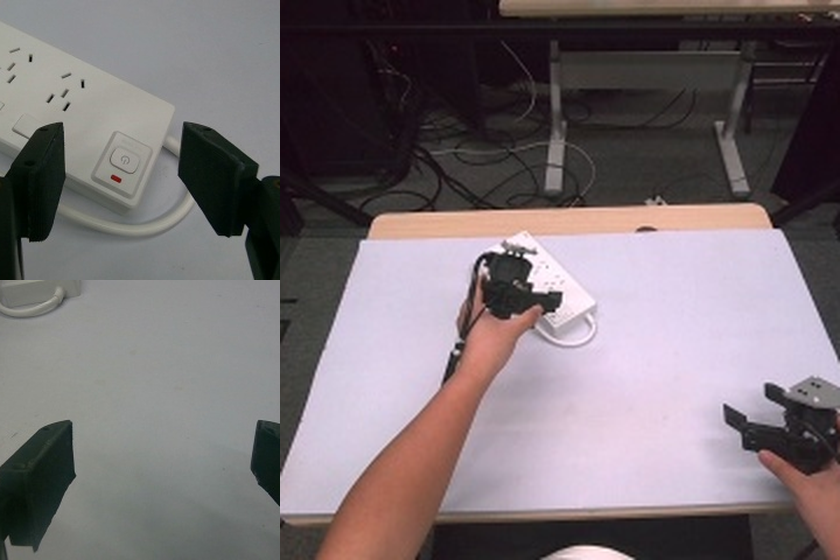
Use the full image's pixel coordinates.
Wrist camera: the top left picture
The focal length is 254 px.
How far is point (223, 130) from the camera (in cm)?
21.3
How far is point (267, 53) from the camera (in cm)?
26.6
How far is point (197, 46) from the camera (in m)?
0.25
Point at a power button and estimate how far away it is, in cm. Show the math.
Location: (124, 159)
Opposite edges: (111, 154), (136, 166)
Span in the image = √((136 - 111)² + (166 - 154)²) = 28 px
Physical span ≈ 1.8 cm
Depth = focal length × physical span / span in the image = 254 × 1.8 / 28 = 16.3 cm
